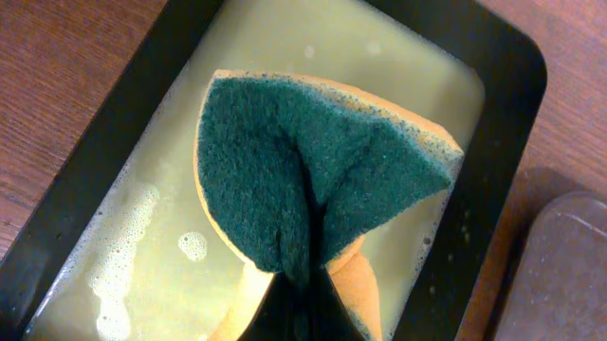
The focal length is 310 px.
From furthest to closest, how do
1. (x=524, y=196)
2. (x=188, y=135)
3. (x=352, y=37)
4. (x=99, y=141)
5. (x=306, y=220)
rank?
1. (x=524, y=196)
2. (x=352, y=37)
3. (x=188, y=135)
4. (x=99, y=141)
5. (x=306, y=220)

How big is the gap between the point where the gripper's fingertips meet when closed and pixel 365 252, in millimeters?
94

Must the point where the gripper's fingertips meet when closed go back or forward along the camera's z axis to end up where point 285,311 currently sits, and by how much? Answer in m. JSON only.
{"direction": "back", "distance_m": 0.030}

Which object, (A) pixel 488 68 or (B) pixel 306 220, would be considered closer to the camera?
(B) pixel 306 220

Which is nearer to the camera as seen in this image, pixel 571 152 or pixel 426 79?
pixel 426 79

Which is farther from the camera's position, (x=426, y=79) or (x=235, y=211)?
(x=426, y=79)

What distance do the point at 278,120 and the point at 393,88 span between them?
12.9 cm

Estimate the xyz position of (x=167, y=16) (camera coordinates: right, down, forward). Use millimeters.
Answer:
(-62, -70, 139)

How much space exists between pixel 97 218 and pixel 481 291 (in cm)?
23.1

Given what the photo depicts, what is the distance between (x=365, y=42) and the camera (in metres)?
0.194

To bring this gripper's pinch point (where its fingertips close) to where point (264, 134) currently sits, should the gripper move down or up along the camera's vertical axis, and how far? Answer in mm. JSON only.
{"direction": "up", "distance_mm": 44}

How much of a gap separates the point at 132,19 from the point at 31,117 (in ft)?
0.241

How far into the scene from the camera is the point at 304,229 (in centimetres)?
8.5

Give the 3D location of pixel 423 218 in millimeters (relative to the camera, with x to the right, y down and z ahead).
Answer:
(74, 29, 190)

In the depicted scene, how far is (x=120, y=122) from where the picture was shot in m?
0.141

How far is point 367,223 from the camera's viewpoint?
0.283ft

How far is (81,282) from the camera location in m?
0.150

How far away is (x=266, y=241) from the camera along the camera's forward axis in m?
0.085

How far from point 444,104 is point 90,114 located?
20.8 cm

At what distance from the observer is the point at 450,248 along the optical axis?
0.173 m

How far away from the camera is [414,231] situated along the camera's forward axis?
188mm

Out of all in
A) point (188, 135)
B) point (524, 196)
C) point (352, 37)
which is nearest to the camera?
point (188, 135)

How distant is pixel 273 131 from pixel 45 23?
0.531ft

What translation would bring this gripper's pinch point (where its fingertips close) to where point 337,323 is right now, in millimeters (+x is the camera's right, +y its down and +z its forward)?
(7, -4, -35)

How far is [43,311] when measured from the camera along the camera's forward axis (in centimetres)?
14.6

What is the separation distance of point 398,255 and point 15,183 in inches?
8.17

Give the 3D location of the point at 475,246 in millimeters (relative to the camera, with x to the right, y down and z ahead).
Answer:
(89, 39, 159)
